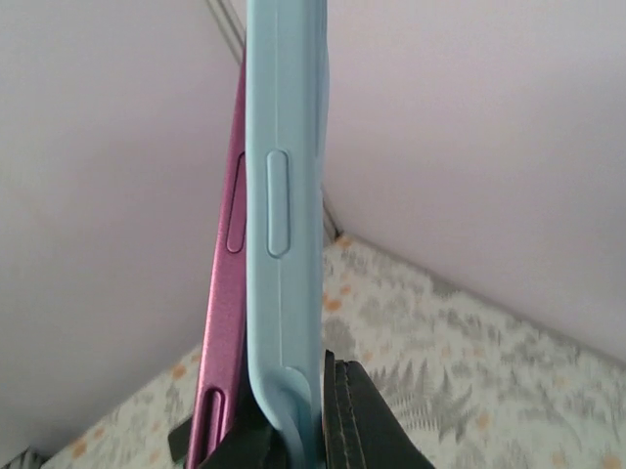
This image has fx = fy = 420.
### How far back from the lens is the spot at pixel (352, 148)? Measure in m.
0.668 meters

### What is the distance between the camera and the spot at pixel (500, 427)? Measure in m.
0.450 meters

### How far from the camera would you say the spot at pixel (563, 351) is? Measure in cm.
48.8 centimeters

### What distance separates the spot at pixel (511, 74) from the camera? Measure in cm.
35.4 centimeters

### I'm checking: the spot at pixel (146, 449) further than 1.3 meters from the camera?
No

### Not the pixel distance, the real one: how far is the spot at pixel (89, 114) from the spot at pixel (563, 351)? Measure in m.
0.752 meters

